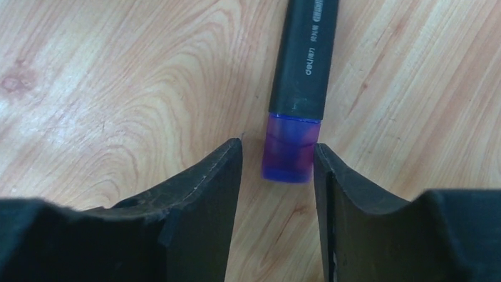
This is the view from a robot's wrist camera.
Query: What is the distance that the fingertips are from the purple-ended marker at column 296, row 106? Use inches.
Result: 0.9 inches
